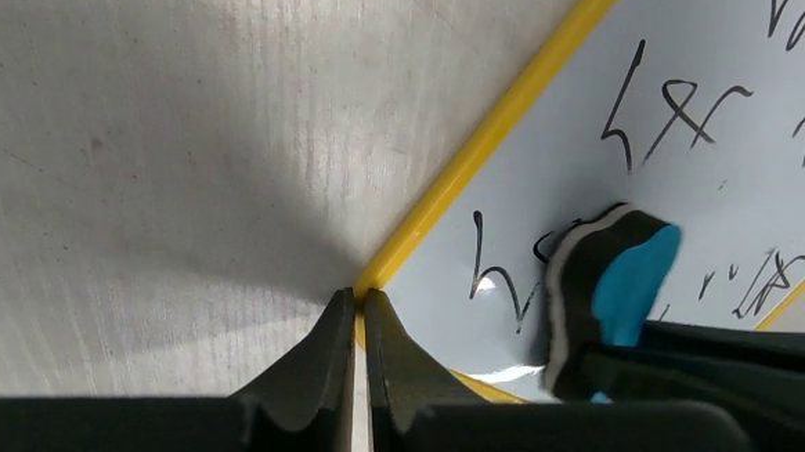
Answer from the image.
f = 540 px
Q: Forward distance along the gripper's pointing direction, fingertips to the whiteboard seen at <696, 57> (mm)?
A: Close to 54 millimeters.
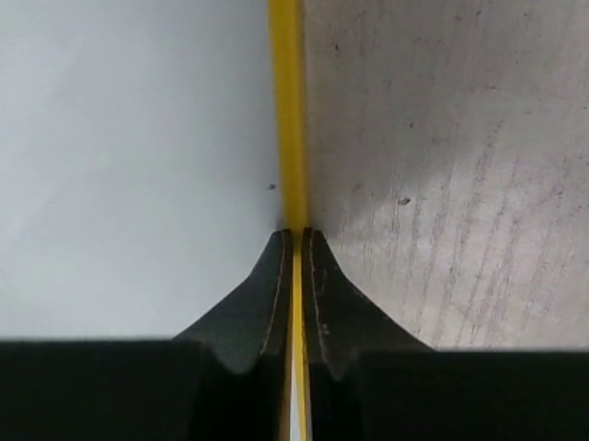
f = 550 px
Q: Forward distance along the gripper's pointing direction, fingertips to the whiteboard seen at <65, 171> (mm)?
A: Close to 24 millimeters.
